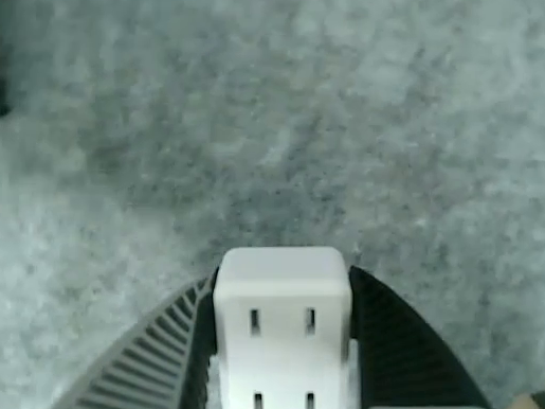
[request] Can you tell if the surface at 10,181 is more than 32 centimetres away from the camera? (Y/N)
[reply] N
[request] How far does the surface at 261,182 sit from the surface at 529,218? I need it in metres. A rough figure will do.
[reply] 0.08 metres
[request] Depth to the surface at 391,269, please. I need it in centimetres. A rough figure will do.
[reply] 15 centimetres
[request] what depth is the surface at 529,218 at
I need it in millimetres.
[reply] 140 millimetres
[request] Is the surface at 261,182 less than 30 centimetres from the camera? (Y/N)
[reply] Y
